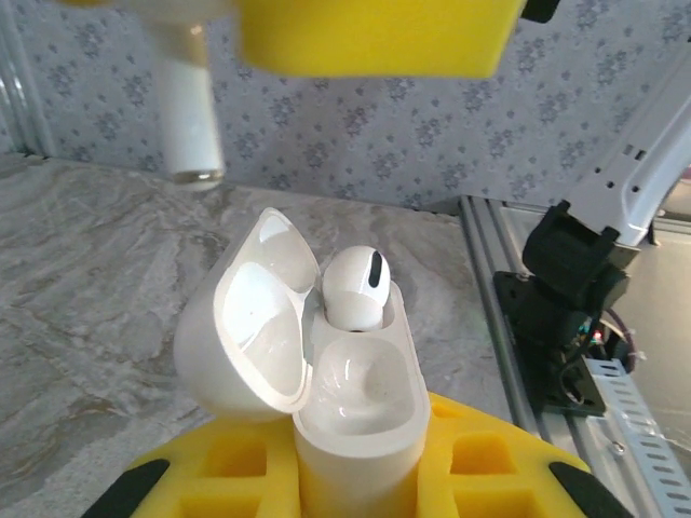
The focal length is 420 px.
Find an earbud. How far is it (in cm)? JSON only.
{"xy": [356, 283], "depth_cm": 8.0}
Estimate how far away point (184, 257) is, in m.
0.498
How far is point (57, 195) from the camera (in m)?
0.563
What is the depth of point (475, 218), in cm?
65.4
